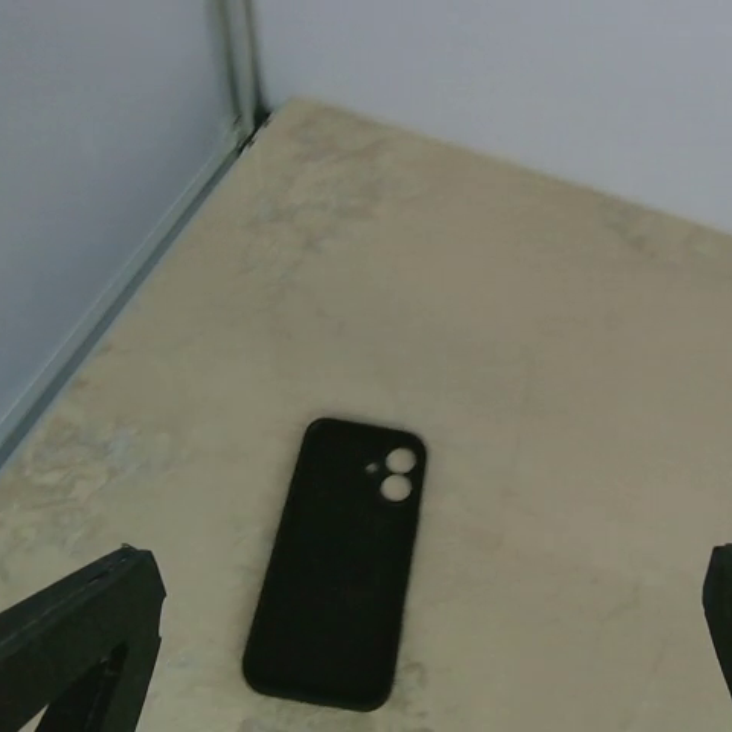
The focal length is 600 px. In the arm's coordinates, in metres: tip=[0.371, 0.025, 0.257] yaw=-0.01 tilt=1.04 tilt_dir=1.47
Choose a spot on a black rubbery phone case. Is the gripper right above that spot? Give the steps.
Black rubbery phone case: at (322, 647)
Where the gripper would land: (363, 699)
Offset right in the image ≈ -0.022 m
Offset up in the image ≈ 0.024 m
Image right, in the arm's axes = (cos(yaw), sin(yaw)) = (cos(-0.01), sin(-0.01)) = (1.000, -0.010)
Image up, in the arm's axes = (-sin(yaw), cos(yaw)) = (0.010, 1.000)
Move = offset right × image right + offset up × image up = -0.022 × (1.000, -0.010) + 0.024 × (0.010, 1.000) = (-0.022, 0.024) m
Target = tip + move = (0.371, 0.025) + (-0.022, 0.024) = (0.349, 0.049) m
Distance to move = √((-0.022)² + 0.024²) = 0.033 m
Lined up (within 0.02 m)? 0.033 ≥ 0.02, so no
